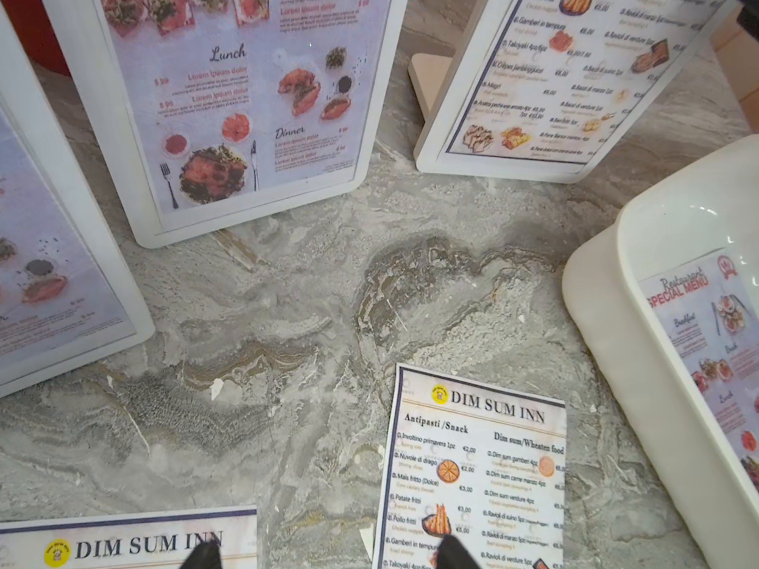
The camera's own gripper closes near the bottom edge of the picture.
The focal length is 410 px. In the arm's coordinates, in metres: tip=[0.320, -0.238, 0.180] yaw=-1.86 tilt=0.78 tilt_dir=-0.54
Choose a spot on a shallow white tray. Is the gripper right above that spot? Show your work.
Shallow white tray: pixel (594, 329)
Spot straight below the gripper: (262, 491)
Gap right in the image: about 0.238 m
Gap up in the image: about 0.103 m
Image right, in the arm's axes = (cos(yaw), sin(yaw)) = (cos(-1.86), sin(-1.86)) = (-0.285, -0.958)
Image up, in the arm's axes = (-sin(yaw), cos(yaw)) = (0.958, -0.285)
Move = gap right * image right + gap up * image up = 0.238 * (-0.285, -0.958) + 0.103 * (0.958, -0.285) = (0.031, -0.257) m
Goal = tip + move = (0.320, -0.238) + (0.031, -0.257) = (0.351, -0.495) m
Distance to move = sqrt(0.031^2 + (-0.257)^2) = 0.259 m
Lined up (within 0.02 m)? 0.259 >= 0.02, so no
